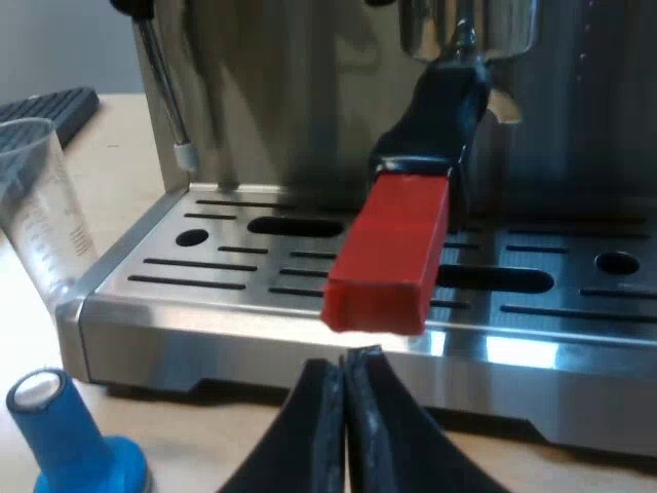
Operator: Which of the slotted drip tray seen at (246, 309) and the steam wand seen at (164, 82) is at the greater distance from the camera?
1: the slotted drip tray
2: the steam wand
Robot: 2
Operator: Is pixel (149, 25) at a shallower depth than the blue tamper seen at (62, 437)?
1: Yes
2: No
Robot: 2
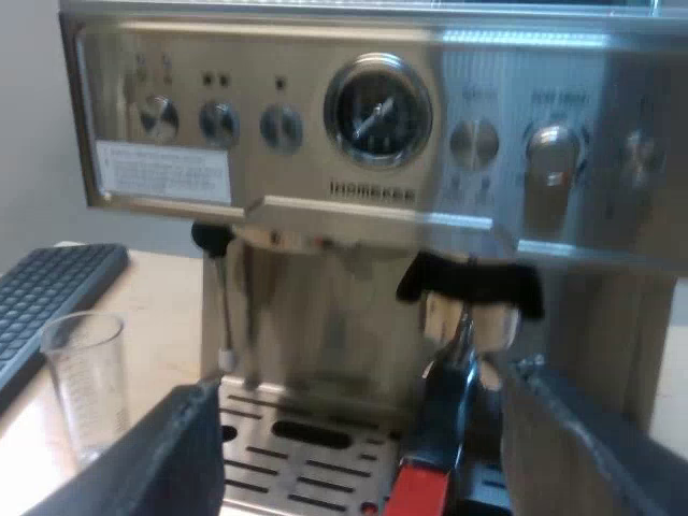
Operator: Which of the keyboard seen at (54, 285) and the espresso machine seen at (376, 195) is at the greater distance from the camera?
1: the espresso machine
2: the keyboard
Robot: 2
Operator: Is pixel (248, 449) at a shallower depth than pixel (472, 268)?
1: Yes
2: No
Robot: 2
